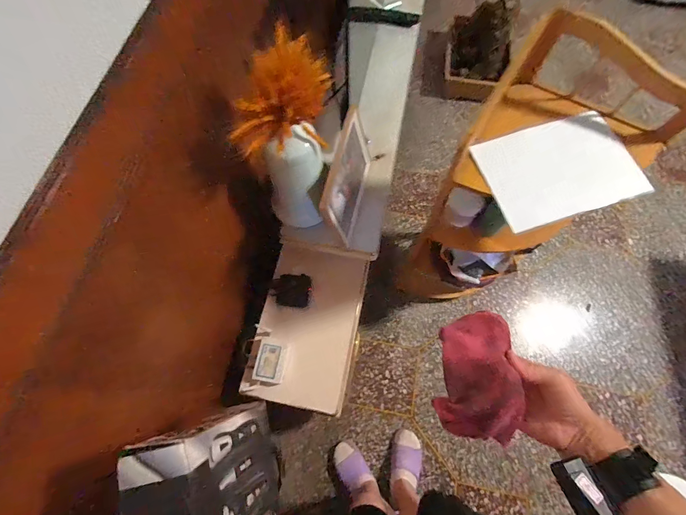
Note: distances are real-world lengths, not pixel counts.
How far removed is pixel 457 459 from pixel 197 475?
3.696 ft

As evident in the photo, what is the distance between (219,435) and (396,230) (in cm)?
127.7

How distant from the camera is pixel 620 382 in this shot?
4.497ft

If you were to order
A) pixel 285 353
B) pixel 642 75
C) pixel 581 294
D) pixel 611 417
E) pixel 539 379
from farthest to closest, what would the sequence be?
pixel 581 294
pixel 611 417
pixel 285 353
pixel 642 75
pixel 539 379

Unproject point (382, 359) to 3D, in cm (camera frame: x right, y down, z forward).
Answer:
(16.7, 42.7, 141.0)

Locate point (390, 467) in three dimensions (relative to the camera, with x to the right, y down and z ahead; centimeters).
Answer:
(17.4, 77.3, 124.1)

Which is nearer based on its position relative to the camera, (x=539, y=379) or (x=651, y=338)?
(x=539, y=379)

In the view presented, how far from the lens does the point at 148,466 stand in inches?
16.46

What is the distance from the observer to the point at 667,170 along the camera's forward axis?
1.79m

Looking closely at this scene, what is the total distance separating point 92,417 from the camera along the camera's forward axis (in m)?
0.71

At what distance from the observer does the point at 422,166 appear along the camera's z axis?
1.77 meters

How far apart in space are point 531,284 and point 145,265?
1.52 meters

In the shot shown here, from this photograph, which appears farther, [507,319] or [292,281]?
[507,319]

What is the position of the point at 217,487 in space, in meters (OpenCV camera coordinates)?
(-0.170, 0.310, 0.454)

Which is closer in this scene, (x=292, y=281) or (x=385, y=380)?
(x=292, y=281)

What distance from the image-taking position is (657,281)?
1539 mm

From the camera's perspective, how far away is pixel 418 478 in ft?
3.97

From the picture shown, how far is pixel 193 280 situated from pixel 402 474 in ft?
3.29

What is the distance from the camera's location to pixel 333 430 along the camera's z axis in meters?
1.29

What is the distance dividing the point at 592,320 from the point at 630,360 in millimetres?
199

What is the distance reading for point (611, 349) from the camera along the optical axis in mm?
1414

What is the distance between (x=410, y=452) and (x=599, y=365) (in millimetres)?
876

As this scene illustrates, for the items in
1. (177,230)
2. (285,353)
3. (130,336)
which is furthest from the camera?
(285,353)
